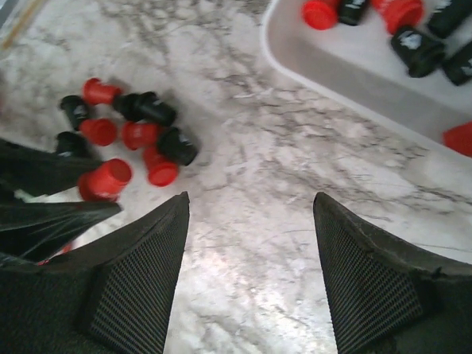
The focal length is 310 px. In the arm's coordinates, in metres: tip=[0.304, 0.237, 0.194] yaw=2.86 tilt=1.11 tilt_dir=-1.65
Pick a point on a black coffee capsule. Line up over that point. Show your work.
Black coffee capsule: at (421, 52)
Where the gripper would land: (317, 214)
Offset right in the picture ≈ 0.101 m
Offset up in the picture ≈ 0.131 m
Picture right, in the arm's axes = (cos(yaw), sin(yaw)) = (cos(2.86), sin(2.86)) = (-0.961, 0.278)
Picture up, in the arm's axes = (-sin(yaw), cos(yaw)) = (-0.278, -0.961)
Move = offset right × picture right + offset up × picture up = 0.101 × (-0.961, 0.278) + 0.131 × (-0.278, -0.961) = (-0.133, -0.098) m
Target = tip + move = (0.304, 0.237) + (-0.133, -0.098) = (0.171, 0.139) m
Length of the move = √((-0.133)² + (-0.098)²) = 0.165 m
Lined up to begin with (within 0.02 m)? 0.165 ≥ 0.02, so no
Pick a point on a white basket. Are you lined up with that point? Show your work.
White basket: at (346, 63)
Where the gripper would land: (317, 214)
Offset right in the picture ≈ 0.037 m
Offset up in the picture ≈ 0.149 m
Picture right, in the arm's axes = (cos(yaw), sin(yaw)) = (cos(2.86), sin(2.86)) = (-0.961, 0.278)
Picture up, in the arm's axes = (-sin(yaw), cos(yaw)) = (-0.278, -0.961)
Move = offset right × picture right + offset up × picture up = 0.037 × (-0.961, 0.278) + 0.149 × (-0.278, -0.961) = (-0.077, -0.133) m
Target = tip + move = (0.304, 0.237) + (-0.077, -0.133) = (0.227, 0.104) m
Length of the move = √((-0.077)² + (-0.133)²) = 0.154 m
Lined up (within 0.02 m)? 0.154 ≥ 0.02, so no
